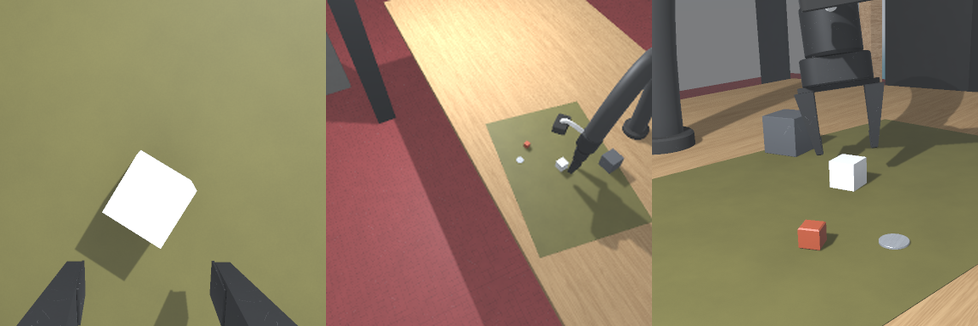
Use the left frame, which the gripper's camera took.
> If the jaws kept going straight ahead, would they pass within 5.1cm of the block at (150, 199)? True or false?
true
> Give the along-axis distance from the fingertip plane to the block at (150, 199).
Approximately 0.6cm.
